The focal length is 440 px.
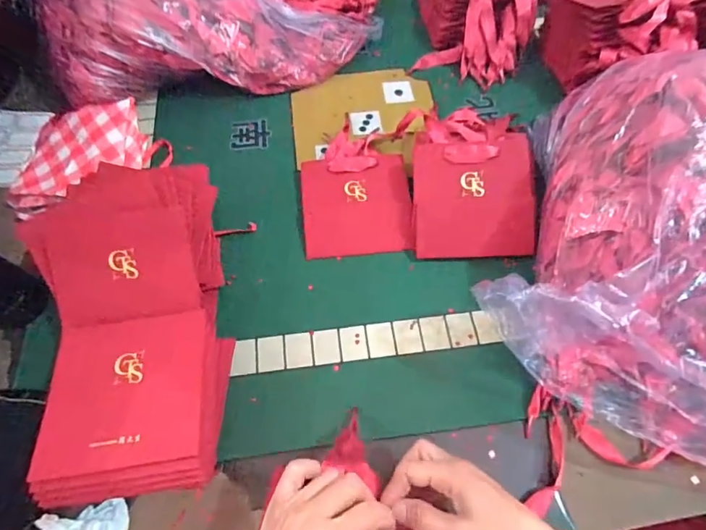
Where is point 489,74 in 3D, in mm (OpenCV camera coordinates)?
(210, -294, 678)

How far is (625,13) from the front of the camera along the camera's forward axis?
568mm

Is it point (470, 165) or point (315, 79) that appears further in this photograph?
point (315, 79)

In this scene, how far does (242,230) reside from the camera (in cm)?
55.6

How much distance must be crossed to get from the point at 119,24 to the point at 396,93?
14.98 inches

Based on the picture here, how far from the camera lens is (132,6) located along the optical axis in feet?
1.829

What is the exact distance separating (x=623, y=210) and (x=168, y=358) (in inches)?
17.49

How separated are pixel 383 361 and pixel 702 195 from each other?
328mm

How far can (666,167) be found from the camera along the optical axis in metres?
0.376

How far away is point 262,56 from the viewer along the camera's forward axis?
0.628 metres

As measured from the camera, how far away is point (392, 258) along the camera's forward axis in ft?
1.767

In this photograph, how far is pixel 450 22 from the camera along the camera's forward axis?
682mm

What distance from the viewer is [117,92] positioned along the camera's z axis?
0.609 m

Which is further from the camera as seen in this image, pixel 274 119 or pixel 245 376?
pixel 274 119

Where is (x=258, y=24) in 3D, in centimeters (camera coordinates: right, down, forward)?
(-14.3, -36.4, 66.6)

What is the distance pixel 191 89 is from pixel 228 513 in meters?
0.581

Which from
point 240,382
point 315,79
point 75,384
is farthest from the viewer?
point 315,79

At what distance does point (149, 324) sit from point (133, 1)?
419 millimetres

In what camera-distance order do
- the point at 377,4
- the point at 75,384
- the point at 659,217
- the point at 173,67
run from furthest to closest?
the point at 377,4, the point at 173,67, the point at 75,384, the point at 659,217

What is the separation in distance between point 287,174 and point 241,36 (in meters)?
0.211

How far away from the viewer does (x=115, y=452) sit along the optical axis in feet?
1.218

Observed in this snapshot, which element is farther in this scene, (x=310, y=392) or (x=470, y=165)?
(x=470, y=165)

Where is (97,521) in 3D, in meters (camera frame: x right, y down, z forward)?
(-0.236, 0.236, 0.406)
